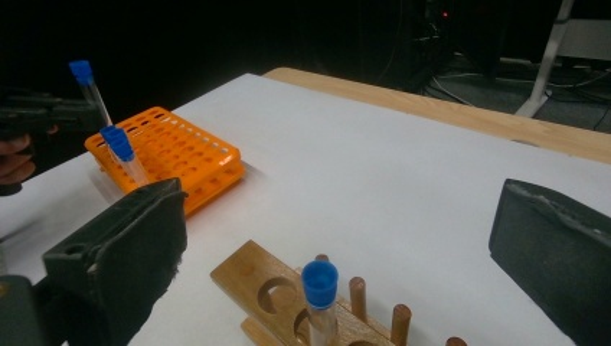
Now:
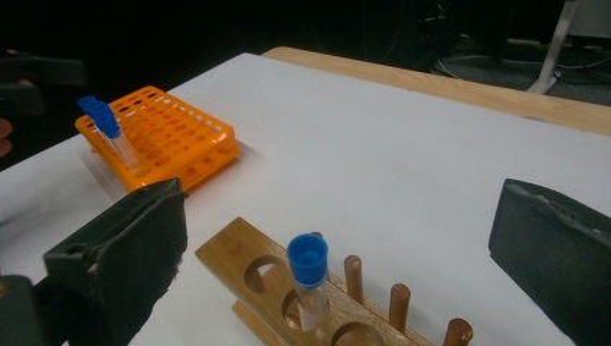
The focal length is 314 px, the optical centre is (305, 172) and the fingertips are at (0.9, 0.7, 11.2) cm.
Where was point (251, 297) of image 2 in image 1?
[265, 317]
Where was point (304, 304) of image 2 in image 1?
[315, 324]
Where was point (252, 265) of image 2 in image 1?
[265, 287]
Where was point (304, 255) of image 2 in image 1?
[316, 280]
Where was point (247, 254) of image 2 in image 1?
[259, 276]
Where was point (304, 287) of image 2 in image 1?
[315, 308]
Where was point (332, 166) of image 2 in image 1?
[335, 188]
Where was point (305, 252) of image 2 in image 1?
[317, 277]
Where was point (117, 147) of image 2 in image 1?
[127, 167]
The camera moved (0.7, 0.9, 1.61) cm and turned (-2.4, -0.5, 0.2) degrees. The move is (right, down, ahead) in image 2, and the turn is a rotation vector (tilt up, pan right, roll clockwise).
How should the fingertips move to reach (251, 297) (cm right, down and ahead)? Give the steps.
Match in image 1: (265, 317)
Lens distortion: small
Without the rotation = (265, 317) rotated by (2.4, 0.5, -0.2) degrees = (269, 301)
Disparity in x = 269 - 251 = 18 px
Pixels from centre = 269 - 305 = -36 px
Depth = (focal length * move right - pixels from centre * move ahead) / disparity = (314 * 0.7 - (-36) * 1.61) / 18 = (219.8 - (-57.96)) / 18 = 277.76 / 18 = 15.4 cm
Right of the camera = (x - centre x) * depth / focal length = (251 - 305) * 15.4 / 314 = -2.6 cm
Down from the camera = (y - centre y) * depth / focal length = (297 - 172) * 15.4 / 314 = 6.1 cm
Offset = (right, down, depth) - fingertips = (-2.6, 6.1, 15.4) - (0.9, 0.7, 11.2) = (-3.5, 5.4, 4.2) cm
Would closing now pinch that exact spot? no
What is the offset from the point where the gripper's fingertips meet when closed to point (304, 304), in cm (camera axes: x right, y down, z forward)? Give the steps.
Match in image 1: (315, 324)
Lens distortion: small
Without the rotation = (315, 324) rotated by (2.4, 0.5, -0.2) degrees = (318, 308)
Disparity in x = 318 - 304 = 14 px
Pixels from centre = 318 - 305 = 13 px
Depth = (focal length * move right - pixels from centre * move ahead) / disparity = (314 * 0.7 - 13 * 1.61) / 14 = (219.8 - 20.93) / 14 = 198.87 / 14 = 14.2 cm
Right of the camera = (x - centre x) * depth / focal length = (304 - 305) * 14.2 / 314 = 0.0 cm
Down from the camera = (y - centre y) * depth / focal length = (304 - 172) * 14.2 / 314 = 6.0 cm
Offset = (right, down, depth) - fingertips = (0.0, 6.0, 14.2) - (0.9, 0.7, 11.2) = (-0.9, 5.3, 3.0) cm
Would closing now pinch that exact spot? no
